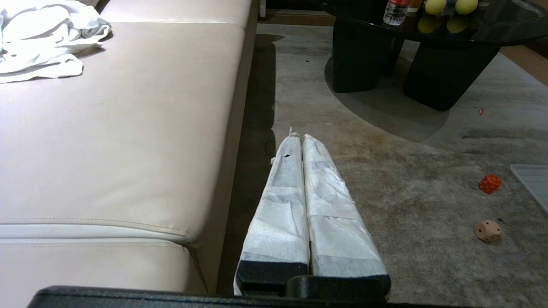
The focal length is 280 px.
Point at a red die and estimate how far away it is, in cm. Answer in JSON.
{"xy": [489, 183], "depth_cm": 95.5}
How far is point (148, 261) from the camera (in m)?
0.33
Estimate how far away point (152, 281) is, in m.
0.32
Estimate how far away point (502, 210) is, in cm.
93.2
